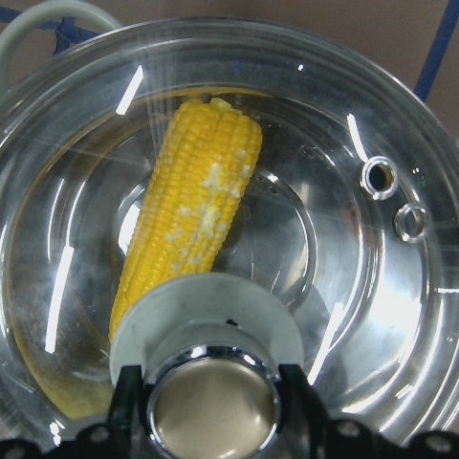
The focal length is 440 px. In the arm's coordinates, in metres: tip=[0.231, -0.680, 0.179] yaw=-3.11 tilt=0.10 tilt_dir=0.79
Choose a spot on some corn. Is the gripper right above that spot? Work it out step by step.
Corn: pixel (207, 157)
Going straight down, the gripper lands at: (209, 389)
Offset right in the picture: about 0.000 m
Offset up in the picture: about 0.081 m
Picture right, in the arm's axes = (cos(yaw), sin(yaw)) = (cos(-3.11), sin(-3.11)) = (-1.000, -0.032)
Picture up, in the arm's axes = (-sin(yaw), cos(yaw)) = (0.032, -1.000)
Move = offset right * picture right + offset up * picture up = 0.000 * (-1.000, -0.032) + 0.081 * (0.032, -1.000) = (0.003, -0.081) m
Goal = tip + move = (0.231, -0.680) + (0.003, -0.081) = (0.234, -0.761) m
Distance to move = sqrt(0.003^2 + (-0.081)^2) = 0.081 m
Lined up (within 0.02 m)? 0.081 >= 0.02, so no
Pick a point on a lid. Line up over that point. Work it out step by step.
Lid: pixel (357, 224)
Going straight down, the gripper lands at: (209, 389)
Offset right in the picture: about 0.084 m
Offset up in the picture: about 0.040 m
Picture right, in the arm's axes = (cos(yaw), sin(yaw)) = (cos(-3.11), sin(-3.11)) = (-1.000, -0.032)
Picture up, in the arm's axes = (-sin(yaw), cos(yaw)) = (0.032, -1.000)
Move = offset right * picture right + offset up * picture up = 0.084 * (-1.000, -0.032) + 0.040 * (0.032, -1.000) = (-0.083, -0.043) m
Goal = tip + move = (0.231, -0.680) + (-0.083, -0.043) = (0.148, -0.723) m
Distance to move = sqrt((-0.083)^2 + (-0.043)^2) = 0.093 m
Lined up to begin with (within 0.02 m)? 0.093 >= 0.02, so no
